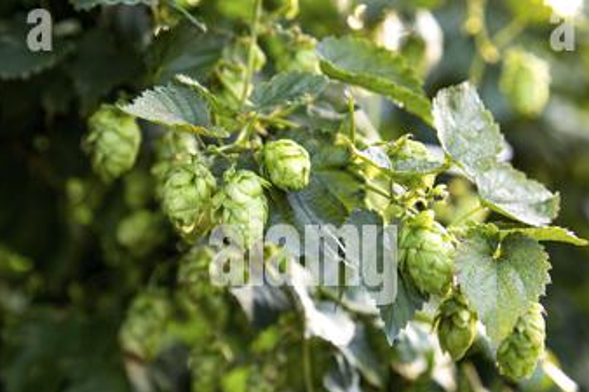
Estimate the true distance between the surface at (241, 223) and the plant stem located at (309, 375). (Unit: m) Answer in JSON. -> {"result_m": 0.172}
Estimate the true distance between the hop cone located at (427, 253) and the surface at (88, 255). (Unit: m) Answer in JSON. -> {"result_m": 0.385}
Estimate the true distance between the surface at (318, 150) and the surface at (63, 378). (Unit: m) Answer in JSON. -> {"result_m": 0.304}
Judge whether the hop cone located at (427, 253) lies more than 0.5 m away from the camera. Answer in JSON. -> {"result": true}
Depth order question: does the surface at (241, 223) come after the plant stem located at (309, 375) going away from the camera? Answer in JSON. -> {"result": false}
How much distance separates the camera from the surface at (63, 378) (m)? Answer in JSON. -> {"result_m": 0.943}
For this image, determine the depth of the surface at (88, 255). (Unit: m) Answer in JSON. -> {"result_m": 0.997}
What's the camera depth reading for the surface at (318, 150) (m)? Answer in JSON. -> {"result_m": 0.711}
